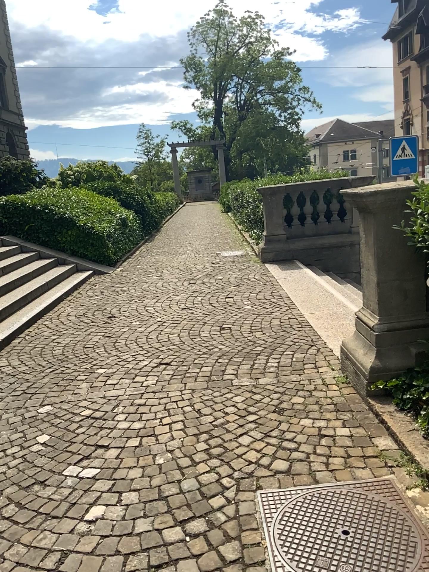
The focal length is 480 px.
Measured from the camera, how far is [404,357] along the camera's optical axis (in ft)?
10.6

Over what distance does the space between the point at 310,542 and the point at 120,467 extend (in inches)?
45.8

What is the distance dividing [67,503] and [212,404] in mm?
1223

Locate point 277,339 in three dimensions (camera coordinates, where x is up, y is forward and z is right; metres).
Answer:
(-0.58, 4.57, 0.61)

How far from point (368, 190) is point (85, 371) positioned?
2850 millimetres

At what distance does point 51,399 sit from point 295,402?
1.89 m

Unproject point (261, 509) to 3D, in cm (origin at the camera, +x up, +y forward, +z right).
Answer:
(-106, 219, 22)

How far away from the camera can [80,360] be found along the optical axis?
4.64 meters

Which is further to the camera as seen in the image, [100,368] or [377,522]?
[100,368]

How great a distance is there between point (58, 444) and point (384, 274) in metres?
2.39

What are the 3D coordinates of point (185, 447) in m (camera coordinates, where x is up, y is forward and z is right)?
(-1.00, 2.84, -0.17)

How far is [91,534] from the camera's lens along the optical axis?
217cm

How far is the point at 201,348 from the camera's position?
448cm

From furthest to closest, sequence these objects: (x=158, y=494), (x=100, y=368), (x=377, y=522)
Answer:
(x=100, y=368) → (x=158, y=494) → (x=377, y=522)

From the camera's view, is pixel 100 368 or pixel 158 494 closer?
pixel 158 494

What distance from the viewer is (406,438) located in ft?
8.66

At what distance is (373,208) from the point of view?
3.12m

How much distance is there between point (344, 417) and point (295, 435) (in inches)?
14.9

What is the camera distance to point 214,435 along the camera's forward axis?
2943mm

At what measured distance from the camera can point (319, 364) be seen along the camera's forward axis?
3.96 m

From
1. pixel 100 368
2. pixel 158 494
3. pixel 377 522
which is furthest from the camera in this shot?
pixel 100 368

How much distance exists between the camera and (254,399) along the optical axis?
3.39 metres
